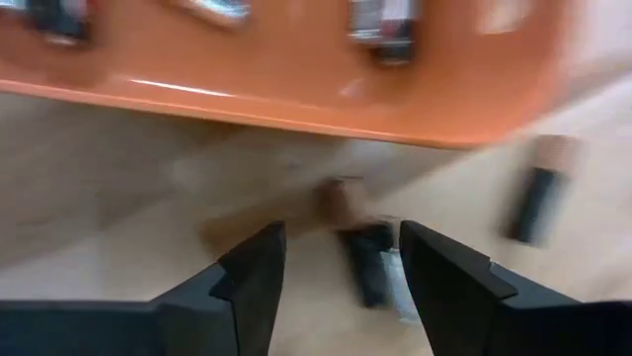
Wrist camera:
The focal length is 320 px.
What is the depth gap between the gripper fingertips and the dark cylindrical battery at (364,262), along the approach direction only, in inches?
0.4 in or so.
